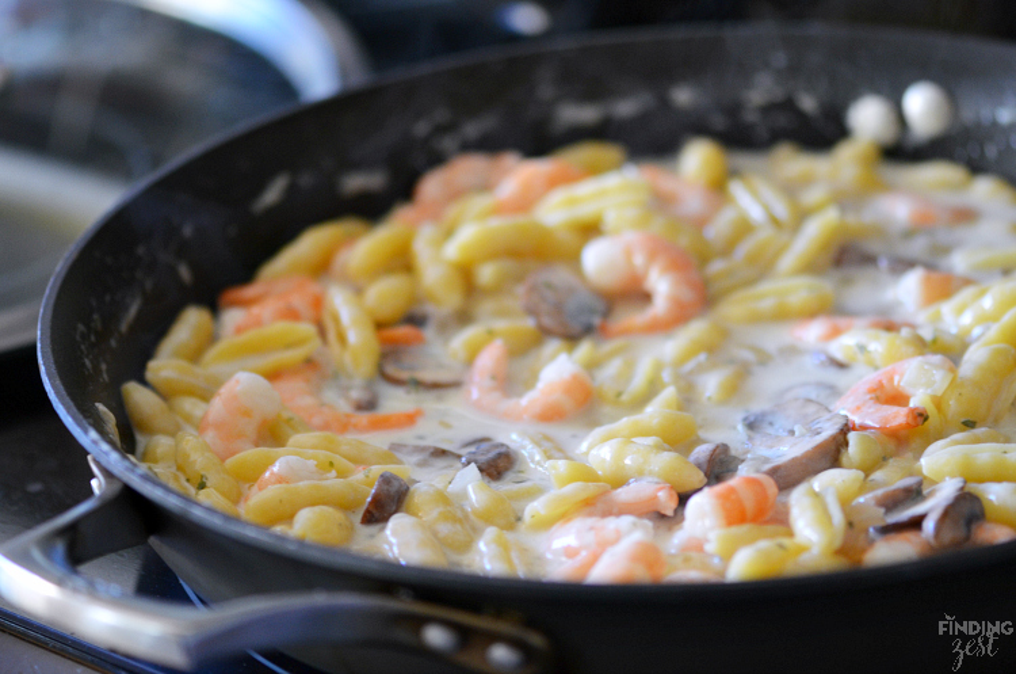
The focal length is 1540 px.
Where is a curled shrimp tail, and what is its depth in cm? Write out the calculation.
Position in the image: (646, 277)
Opposite edges: (585, 246), (701, 311)
Apparent size = √((701 − 585)² + (311 − 246)²) = 133 px
True size ≈ 4.2 cm
Depth = focal length × true size / apparent size = 1540 × 4.2 / 133 = 48.6 cm
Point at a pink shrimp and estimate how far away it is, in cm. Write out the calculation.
Position in the image: (329, 415)
Opposite edges: (271, 383), (412, 425)
Apparent size = √((412 − 271)² + (425 − 383)²) = 147 px
True size ≈ 4.3 cm
Depth = focal length × true size / apparent size = 1540 × 4.3 / 147 = 45.0 cm
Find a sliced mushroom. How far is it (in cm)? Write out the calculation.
Position in the image: (920, 507)
Opposite edges: (873, 534), (965, 480)
Apparent size = √((965 − 873)² + (534 − 480)²) = 107 px
True size ≈ 2.6 cm
Depth = focal length × true size / apparent size = 1540 × 2.6 / 107 = 37.4 cm
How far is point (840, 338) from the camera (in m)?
0.45
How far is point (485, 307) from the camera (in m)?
0.49
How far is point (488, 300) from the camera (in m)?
0.50
